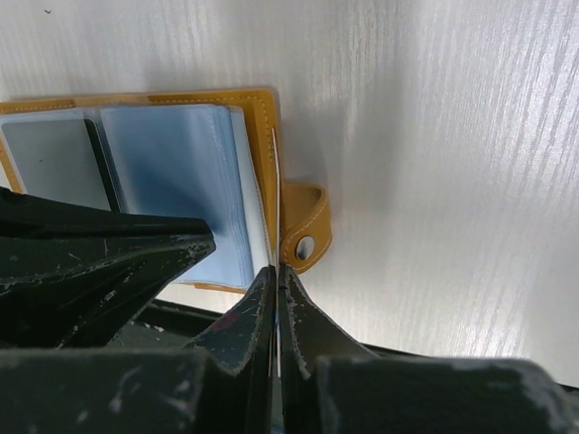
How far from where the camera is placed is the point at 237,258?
0.193 m

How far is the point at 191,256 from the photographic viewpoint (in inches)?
7.08

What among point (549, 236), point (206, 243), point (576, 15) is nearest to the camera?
point (576, 15)

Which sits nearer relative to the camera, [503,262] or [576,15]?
[576,15]

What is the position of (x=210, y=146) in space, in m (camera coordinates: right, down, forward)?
(-0.034, -0.030, 0.168)

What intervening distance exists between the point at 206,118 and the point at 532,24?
0.118 m

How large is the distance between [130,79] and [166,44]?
0.086ft

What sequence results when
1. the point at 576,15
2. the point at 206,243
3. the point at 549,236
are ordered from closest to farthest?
the point at 576,15, the point at 549,236, the point at 206,243

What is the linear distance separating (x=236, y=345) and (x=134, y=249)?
3.55 inches

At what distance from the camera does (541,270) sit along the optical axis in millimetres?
155

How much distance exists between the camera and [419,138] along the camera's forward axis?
0.148 metres

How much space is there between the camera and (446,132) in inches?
5.69

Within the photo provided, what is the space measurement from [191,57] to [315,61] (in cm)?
5.4

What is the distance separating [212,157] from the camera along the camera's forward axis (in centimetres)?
17.0

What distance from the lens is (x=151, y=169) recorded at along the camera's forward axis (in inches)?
7.19

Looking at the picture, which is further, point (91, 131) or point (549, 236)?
point (91, 131)

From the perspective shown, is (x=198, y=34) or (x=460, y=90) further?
(x=198, y=34)

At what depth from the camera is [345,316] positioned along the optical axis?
197 mm

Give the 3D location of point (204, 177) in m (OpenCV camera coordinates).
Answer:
(-0.038, -0.017, 0.176)

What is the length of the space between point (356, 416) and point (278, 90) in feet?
0.473

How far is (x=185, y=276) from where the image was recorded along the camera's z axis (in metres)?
0.215

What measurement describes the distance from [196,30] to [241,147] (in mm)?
50

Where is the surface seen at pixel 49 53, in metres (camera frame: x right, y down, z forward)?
(-0.114, -0.078, 0.186)
